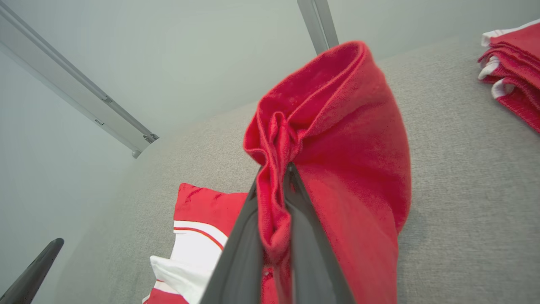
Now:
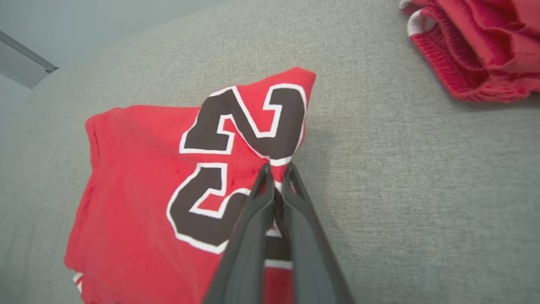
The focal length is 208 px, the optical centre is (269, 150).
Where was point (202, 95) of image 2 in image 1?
hidden
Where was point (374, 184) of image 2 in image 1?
[499, 210]
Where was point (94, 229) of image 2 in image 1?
hidden
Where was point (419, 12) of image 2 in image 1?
[501, 81]
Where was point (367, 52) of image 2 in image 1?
[459, 111]
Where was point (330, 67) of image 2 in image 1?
[429, 123]
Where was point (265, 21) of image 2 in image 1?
hidden
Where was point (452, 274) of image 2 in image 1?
out of view
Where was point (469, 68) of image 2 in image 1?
out of view
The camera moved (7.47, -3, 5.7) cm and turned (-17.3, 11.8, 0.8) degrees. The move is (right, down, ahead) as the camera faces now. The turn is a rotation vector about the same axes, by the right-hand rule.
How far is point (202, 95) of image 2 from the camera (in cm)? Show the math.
In image 1: hidden, so can't triangulate
Depth ≈ 21.4 cm
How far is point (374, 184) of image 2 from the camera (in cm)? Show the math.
In image 1: (499, 210)
Lens distortion: too large to triangulate
Depth ≈ 13.3 cm
